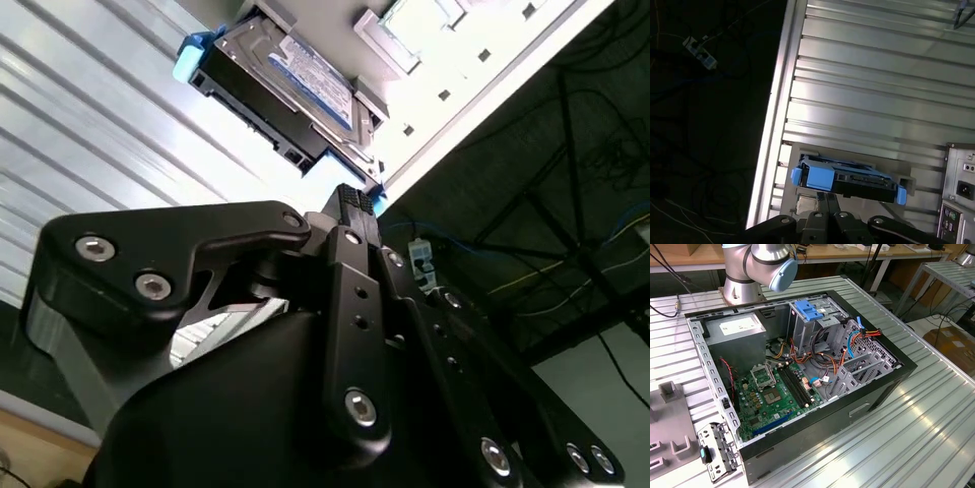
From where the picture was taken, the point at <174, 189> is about 385 mm away.
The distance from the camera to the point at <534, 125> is 1156 mm.
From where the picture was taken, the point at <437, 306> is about 116 mm away.
